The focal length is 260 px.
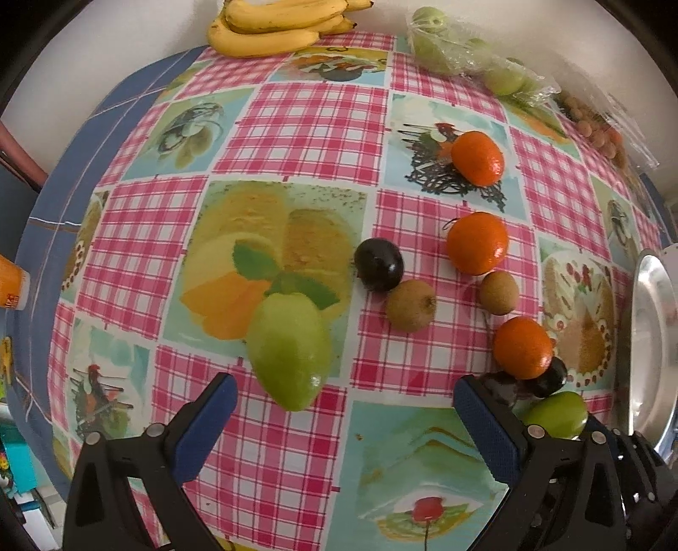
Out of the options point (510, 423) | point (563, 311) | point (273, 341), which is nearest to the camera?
point (510, 423)

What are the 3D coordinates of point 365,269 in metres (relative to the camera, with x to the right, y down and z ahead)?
(0.011, -0.014, 0.125)

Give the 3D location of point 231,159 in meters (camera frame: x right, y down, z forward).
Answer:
(-0.084, -0.105, 0.163)

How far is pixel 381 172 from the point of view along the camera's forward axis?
160mm

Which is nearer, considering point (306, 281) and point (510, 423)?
point (510, 423)

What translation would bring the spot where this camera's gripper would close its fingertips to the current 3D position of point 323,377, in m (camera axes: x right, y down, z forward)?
(-0.009, 0.000, -0.020)

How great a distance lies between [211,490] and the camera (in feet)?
0.37

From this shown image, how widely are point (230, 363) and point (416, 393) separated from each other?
10.3 centimetres

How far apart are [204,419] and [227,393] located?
0.02 m

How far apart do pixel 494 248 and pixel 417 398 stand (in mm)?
90

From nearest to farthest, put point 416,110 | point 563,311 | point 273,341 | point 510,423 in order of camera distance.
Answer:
point 510,423, point 273,341, point 563,311, point 416,110

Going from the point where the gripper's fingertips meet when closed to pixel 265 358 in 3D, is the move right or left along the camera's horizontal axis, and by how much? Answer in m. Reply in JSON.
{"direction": "left", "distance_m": 0.033}

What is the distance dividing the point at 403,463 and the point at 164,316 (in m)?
0.17

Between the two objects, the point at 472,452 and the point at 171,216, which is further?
the point at 171,216

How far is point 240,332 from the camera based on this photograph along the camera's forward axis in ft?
0.45

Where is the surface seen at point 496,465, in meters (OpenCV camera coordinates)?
(0.051, 0.056, 0.063)

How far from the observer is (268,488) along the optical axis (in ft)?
0.38

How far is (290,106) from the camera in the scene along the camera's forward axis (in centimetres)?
17.5

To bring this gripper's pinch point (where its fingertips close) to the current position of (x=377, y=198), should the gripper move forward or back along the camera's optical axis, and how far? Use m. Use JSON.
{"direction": "forward", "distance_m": 0.025}

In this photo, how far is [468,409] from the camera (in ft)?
0.30

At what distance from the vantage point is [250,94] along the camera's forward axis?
0.18m

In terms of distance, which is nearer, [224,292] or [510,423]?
[510,423]

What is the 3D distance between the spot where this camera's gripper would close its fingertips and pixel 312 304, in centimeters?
3.8

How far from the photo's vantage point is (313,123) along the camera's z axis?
6.69 inches

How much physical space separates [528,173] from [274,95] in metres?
0.24

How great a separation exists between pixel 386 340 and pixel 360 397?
3.4 centimetres

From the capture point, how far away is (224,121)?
0.569 feet
